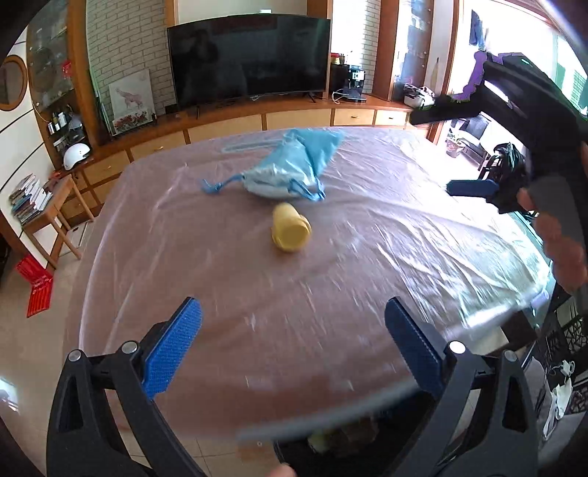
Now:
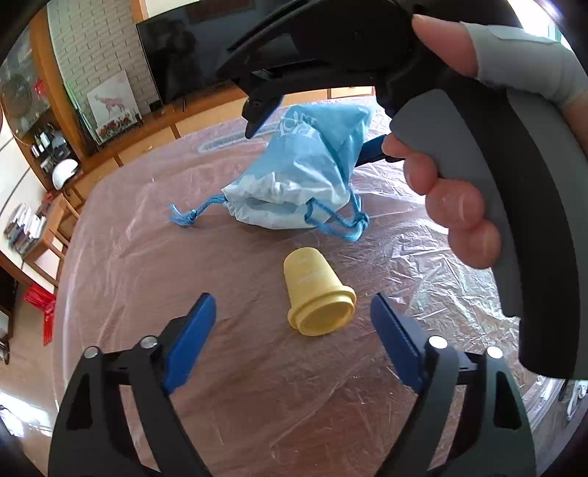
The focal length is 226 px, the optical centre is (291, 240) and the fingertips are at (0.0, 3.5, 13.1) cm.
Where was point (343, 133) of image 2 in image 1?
[318, 148]
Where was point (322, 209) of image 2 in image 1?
[298, 186]
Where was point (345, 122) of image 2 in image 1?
[320, 141]
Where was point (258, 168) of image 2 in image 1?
[264, 163]
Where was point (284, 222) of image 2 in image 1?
[276, 191]
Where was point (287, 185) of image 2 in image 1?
[281, 171]
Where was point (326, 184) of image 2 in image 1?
[303, 173]
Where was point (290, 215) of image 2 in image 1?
[280, 187]
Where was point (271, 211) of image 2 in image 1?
[269, 185]
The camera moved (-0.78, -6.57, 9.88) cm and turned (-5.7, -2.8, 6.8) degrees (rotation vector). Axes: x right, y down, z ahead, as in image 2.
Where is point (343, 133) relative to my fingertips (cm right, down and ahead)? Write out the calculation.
In image 1: (318, 148)
Lens distortion: too large to triangulate
Depth by eye: about 15.1 cm
Right of the camera: about 3.9 cm
Down from the camera: about -7.9 cm
From the fingertips = (right, down, depth) - fingertips = (3.9, -7.9, 15.1) - (0.0, 3.5, 13.1) = (3.9, -11.4, 2.0) cm
Between the fingers? no
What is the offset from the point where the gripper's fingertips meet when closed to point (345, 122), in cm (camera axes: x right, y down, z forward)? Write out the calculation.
In image 1: (320, 141)
Lens distortion: too large to triangulate
Depth by eye: about 15.4 cm
Right of the camera: about 4.1 cm
Down from the camera: about -9.1 cm
From the fingertips = (right, down, depth) - fingertips = (4.1, -9.1, 15.4) - (0.0, 3.5, 13.1) = (4.1, -12.6, 2.3) cm
Between the fingers? no
